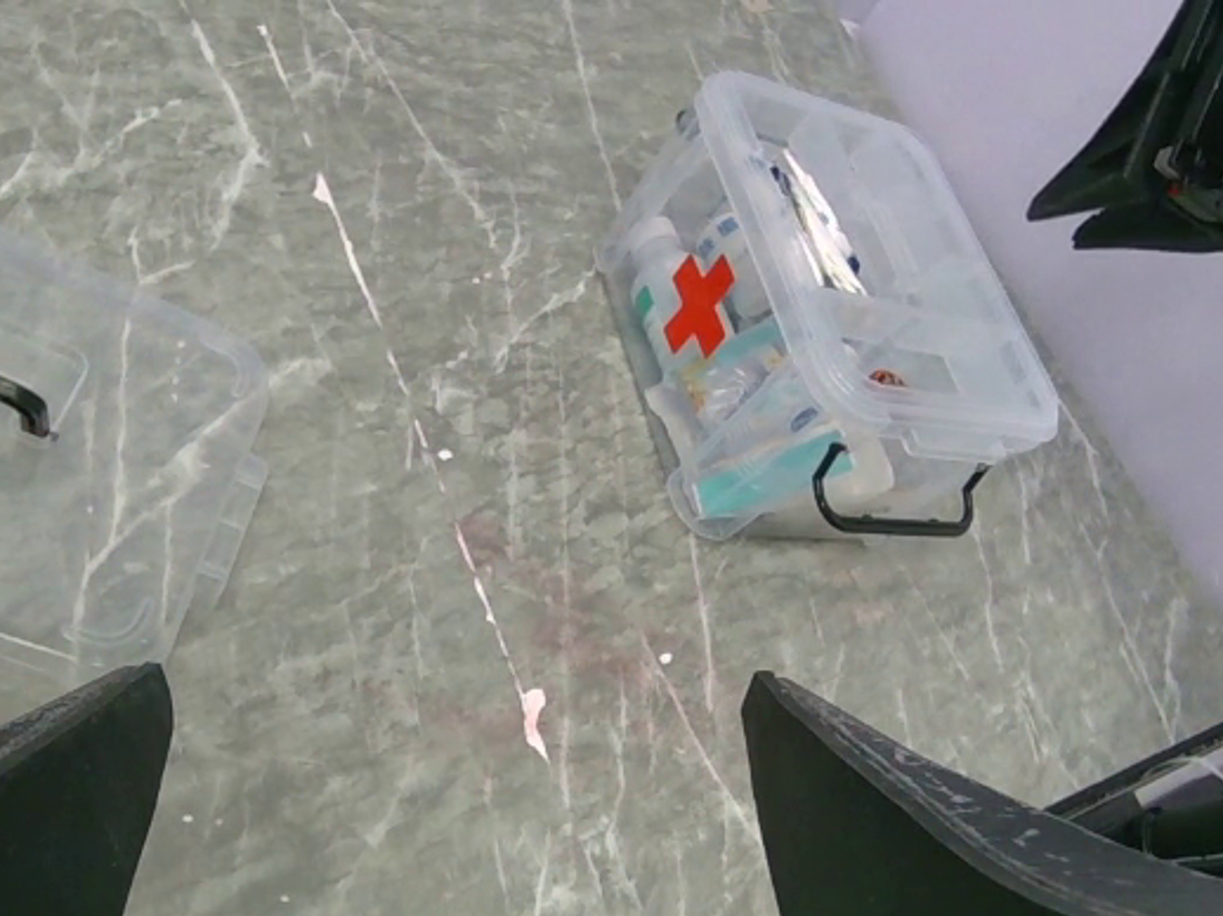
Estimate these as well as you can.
is the medicine kit at <834, 364> over 80 millimetres wide
Format: JSON -> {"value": true}
The medicine kit at <834, 364> and the red cross: which one is nearer to the camera? Format: JSON -> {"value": "medicine kit"}
The red cross at <702, 289> is how far from the medicine kit at <834, 364> (mm)? Format: JSON -> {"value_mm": 103}
